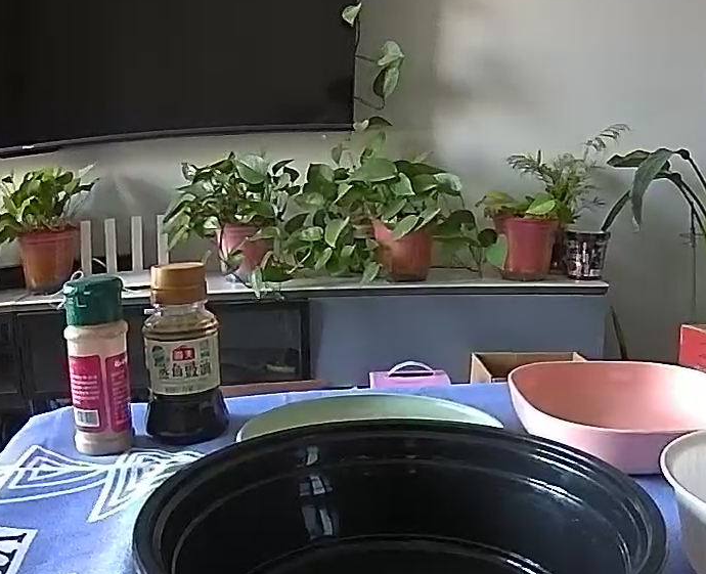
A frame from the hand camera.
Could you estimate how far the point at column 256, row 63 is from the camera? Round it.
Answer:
Approximately 5 ft.
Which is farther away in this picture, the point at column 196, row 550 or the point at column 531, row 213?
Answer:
the point at column 531, row 213
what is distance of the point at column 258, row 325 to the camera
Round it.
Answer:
5 ft.
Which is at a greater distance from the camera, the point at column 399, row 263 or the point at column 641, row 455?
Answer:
The point at column 399, row 263, it's more distant.
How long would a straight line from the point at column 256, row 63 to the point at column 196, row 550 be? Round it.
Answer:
I'd say 5 ft.
